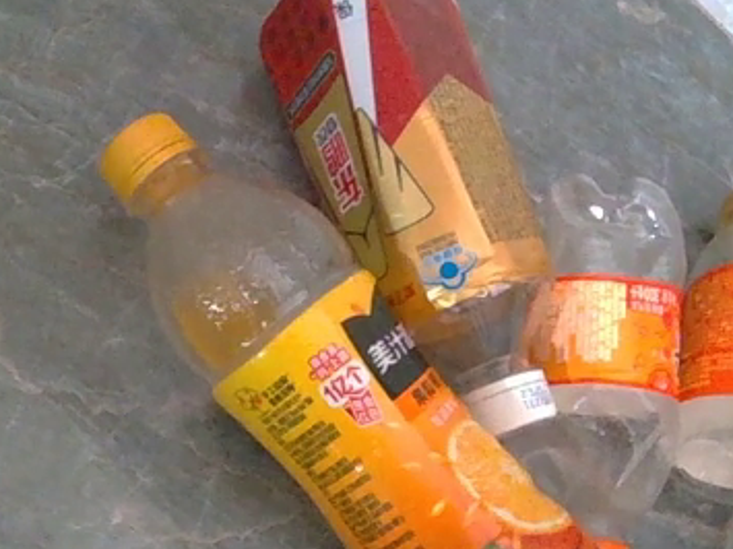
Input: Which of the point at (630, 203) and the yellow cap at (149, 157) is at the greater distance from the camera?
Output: the point at (630, 203)
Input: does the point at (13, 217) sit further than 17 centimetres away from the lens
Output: yes
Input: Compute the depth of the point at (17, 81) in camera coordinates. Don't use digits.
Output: twenty-nine centimetres
